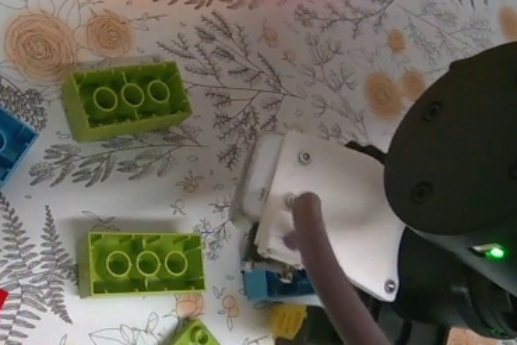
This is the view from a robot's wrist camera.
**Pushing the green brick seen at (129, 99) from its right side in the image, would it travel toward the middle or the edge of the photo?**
The edge.

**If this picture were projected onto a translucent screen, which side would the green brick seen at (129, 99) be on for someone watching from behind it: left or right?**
Right.

